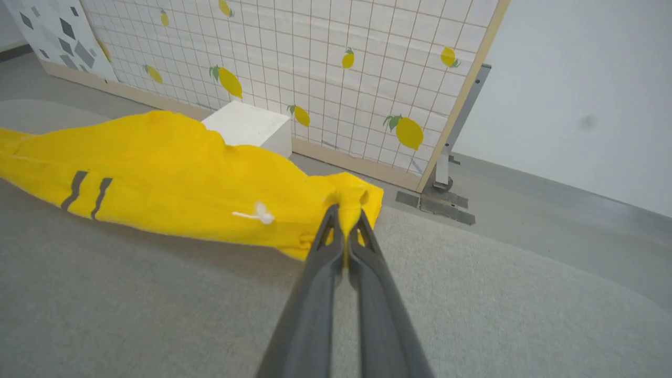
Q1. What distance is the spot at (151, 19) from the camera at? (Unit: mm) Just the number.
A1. 775

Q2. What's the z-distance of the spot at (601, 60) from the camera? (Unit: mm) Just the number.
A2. 618

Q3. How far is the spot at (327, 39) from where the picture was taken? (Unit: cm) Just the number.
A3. 64.5

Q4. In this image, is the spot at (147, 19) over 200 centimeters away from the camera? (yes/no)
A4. no

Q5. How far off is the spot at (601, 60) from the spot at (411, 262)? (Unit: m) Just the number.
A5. 0.795

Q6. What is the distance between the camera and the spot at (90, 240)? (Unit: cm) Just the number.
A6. 23.1

